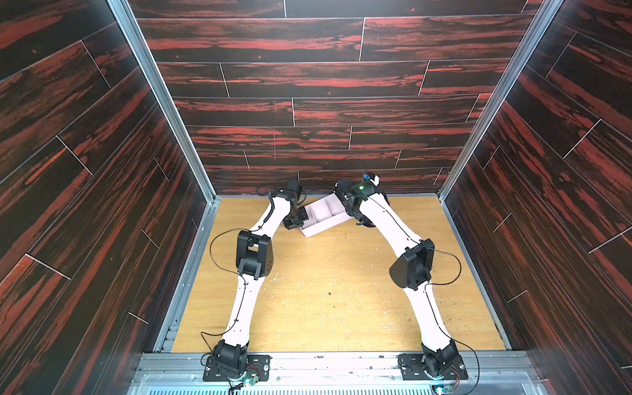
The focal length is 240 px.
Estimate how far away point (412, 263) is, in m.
0.577
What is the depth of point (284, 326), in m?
0.841
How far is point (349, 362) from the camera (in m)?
0.772
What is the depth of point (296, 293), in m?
0.906
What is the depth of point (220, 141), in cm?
100.0
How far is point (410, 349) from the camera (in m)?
0.792
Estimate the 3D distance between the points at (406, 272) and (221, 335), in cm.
52.3
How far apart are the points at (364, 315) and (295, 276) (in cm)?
29.6
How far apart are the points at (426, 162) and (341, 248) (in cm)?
55.1
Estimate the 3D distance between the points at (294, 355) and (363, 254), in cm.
45.6
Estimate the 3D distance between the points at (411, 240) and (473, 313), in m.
0.506
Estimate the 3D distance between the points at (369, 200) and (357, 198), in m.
0.032
